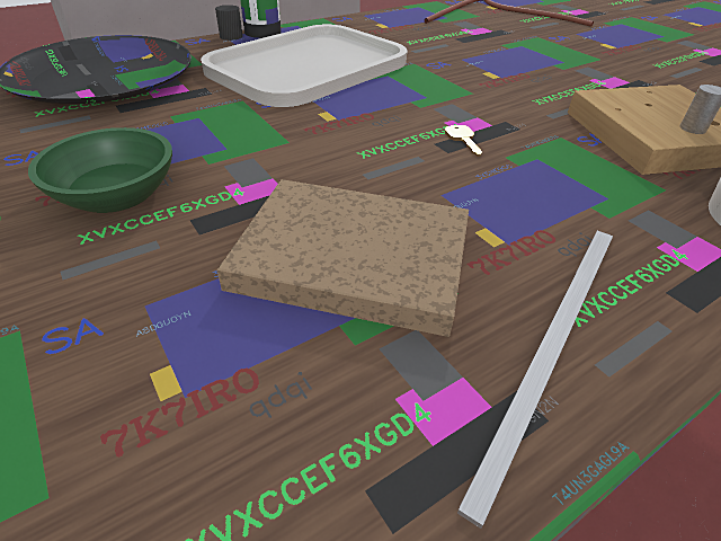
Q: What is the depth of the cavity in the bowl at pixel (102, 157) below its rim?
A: approximately 2 cm
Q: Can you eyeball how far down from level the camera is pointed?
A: approximately 42 degrees
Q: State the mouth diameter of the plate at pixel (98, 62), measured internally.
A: approximately 17 cm
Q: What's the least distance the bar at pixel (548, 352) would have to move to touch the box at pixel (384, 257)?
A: approximately 4 cm
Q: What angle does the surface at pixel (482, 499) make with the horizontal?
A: approximately 0 degrees
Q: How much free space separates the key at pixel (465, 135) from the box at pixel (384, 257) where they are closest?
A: approximately 10 cm
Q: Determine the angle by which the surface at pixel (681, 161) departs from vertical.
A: approximately 0 degrees
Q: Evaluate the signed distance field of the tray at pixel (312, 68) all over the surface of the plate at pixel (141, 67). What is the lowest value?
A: approximately 1 cm
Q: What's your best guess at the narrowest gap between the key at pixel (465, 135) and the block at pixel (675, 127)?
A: approximately 10 cm
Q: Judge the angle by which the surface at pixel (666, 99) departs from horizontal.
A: approximately 0 degrees
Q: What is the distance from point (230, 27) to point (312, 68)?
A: approximately 14 cm
